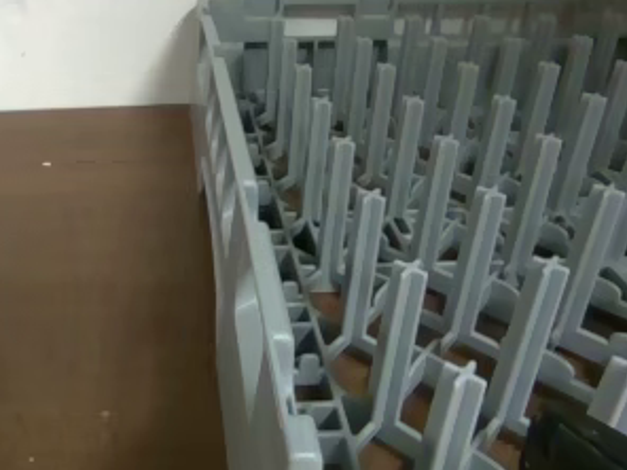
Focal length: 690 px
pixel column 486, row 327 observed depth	39 cm.
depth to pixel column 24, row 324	35 cm.
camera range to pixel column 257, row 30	55 cm.
